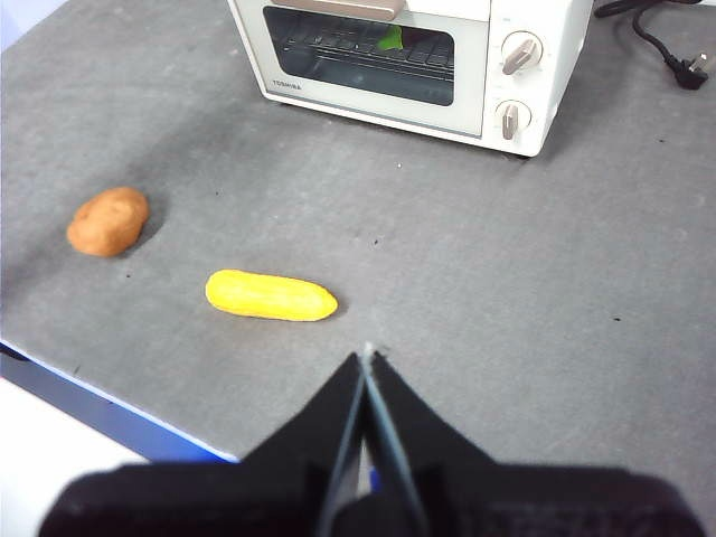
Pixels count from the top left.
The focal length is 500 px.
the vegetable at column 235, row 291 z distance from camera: 49.5 cm.
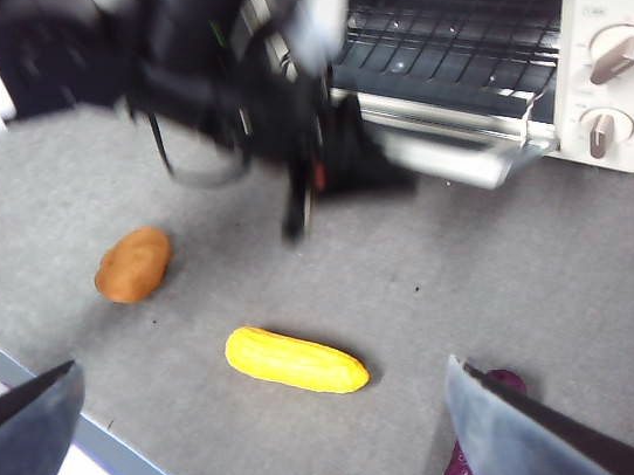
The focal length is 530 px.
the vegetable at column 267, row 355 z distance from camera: 46.4 cm.
